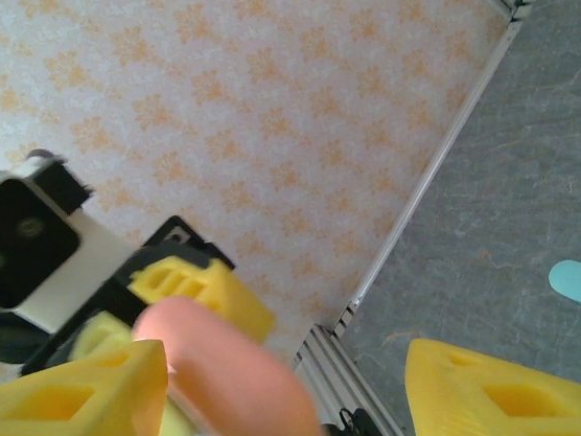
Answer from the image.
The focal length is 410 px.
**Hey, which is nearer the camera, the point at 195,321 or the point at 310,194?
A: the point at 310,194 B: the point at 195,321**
B

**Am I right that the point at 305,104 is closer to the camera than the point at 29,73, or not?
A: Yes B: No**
B

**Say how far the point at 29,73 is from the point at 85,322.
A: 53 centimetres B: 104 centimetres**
A

